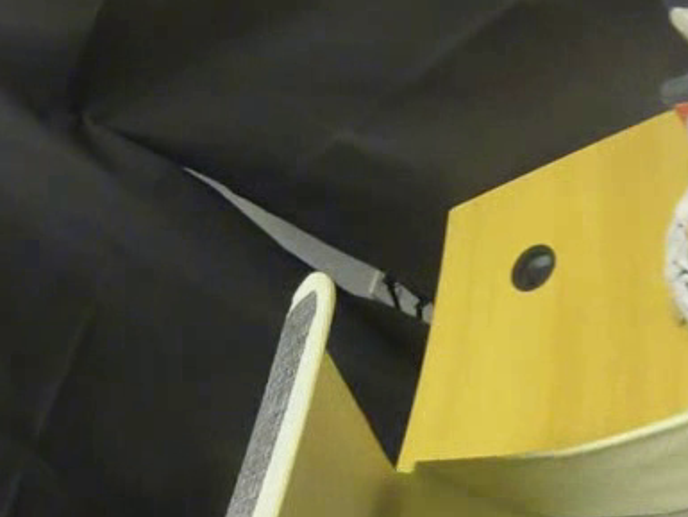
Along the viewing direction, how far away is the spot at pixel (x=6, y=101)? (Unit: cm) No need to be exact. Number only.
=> 88
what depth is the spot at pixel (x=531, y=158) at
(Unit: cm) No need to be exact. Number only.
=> 74
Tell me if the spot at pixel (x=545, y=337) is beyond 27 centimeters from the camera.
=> yes
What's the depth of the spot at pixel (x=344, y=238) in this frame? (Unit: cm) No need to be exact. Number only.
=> 106
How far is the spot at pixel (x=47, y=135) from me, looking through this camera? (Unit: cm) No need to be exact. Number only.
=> 90
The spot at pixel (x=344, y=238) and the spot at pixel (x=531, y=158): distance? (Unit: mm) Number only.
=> 418
